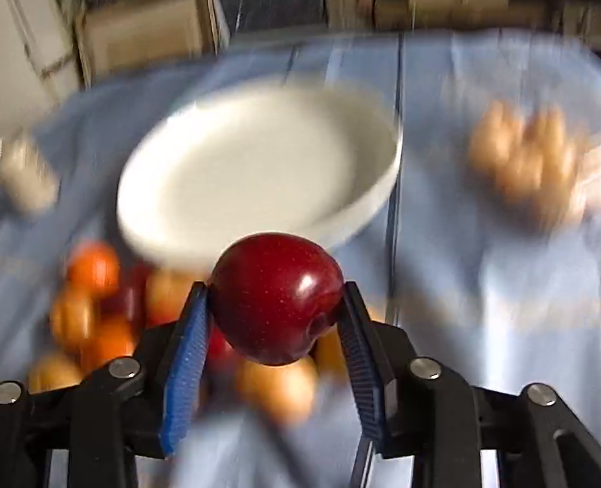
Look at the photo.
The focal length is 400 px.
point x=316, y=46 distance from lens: 22.9 inches.
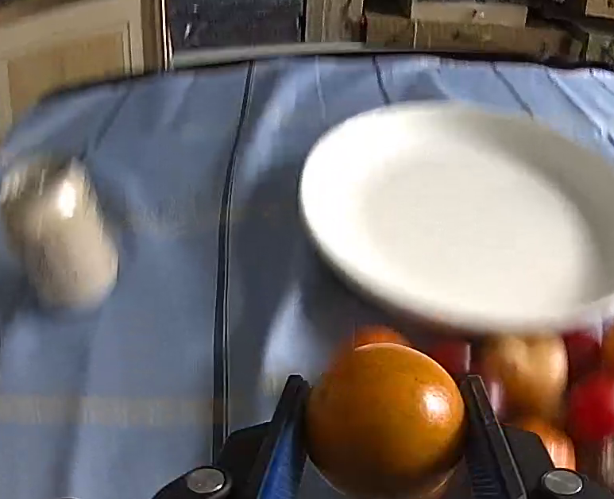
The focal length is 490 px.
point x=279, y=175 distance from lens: 15.9 inches.
